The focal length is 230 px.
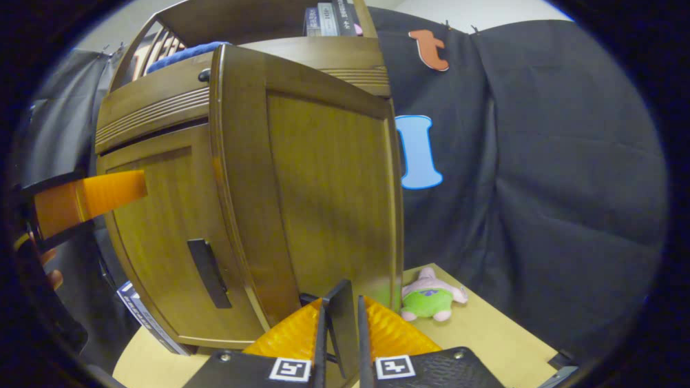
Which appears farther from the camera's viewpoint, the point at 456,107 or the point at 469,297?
the point at 456,107

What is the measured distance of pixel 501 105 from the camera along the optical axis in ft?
2.350

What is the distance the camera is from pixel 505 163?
774 millimetres

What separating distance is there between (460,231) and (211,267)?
93.2 cm

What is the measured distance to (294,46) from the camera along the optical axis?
0.246 metres

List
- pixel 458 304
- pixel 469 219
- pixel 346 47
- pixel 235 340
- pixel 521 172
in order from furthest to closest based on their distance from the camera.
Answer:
pixel 469 219, pixel 521 172, pixel 458 304, pixel 235 340, pixel 346 47

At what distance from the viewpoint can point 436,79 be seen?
0.735 metres

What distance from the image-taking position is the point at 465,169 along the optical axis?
2.624ft

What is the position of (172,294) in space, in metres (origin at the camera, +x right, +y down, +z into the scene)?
(-0.317, 0.203, 0.269)

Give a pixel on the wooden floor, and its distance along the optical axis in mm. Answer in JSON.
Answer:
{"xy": [492, 347], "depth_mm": 308}

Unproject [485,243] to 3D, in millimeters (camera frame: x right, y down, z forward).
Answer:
(707, 267, 913)

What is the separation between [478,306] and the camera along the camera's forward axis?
0.481 meters

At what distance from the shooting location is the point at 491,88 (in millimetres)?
737

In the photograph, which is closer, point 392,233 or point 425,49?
point 392,233

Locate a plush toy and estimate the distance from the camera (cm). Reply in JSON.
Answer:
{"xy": [428, 298], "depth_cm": 49.2}

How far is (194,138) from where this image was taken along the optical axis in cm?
23.8

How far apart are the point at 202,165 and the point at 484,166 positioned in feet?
3.204

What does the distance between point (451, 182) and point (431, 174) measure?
0.339ft

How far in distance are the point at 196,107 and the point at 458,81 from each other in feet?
3.140
